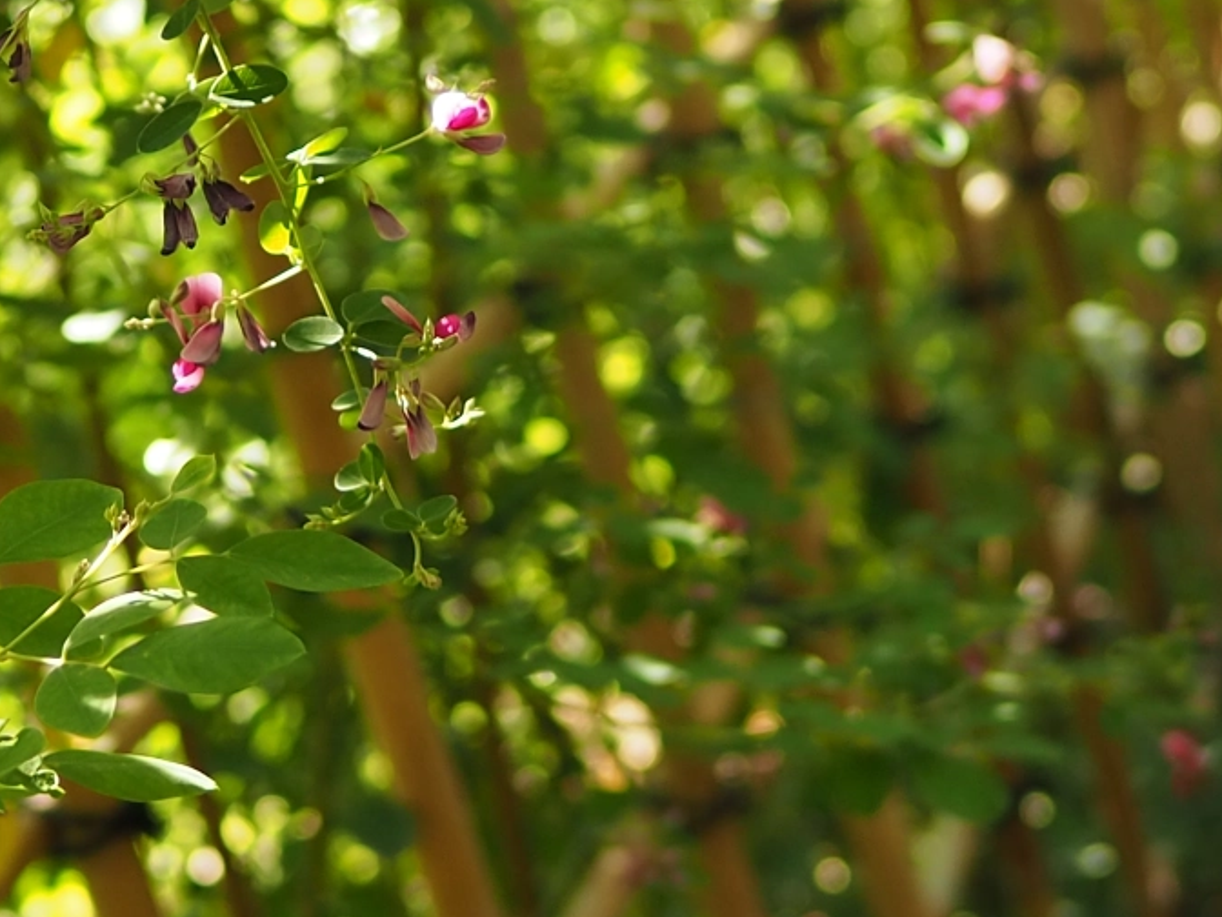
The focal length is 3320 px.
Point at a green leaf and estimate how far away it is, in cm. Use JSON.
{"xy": [211, 655], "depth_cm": 60.5}
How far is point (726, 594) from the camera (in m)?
1.013
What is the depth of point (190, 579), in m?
0.627
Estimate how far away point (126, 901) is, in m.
0.919
